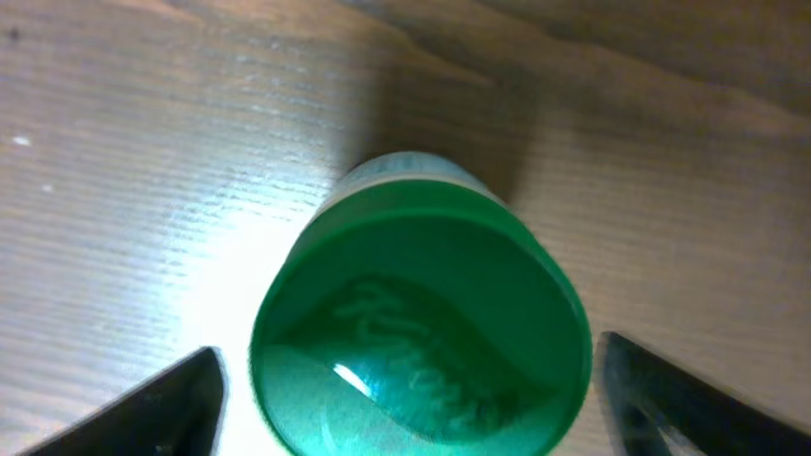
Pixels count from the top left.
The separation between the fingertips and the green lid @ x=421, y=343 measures 24mm.
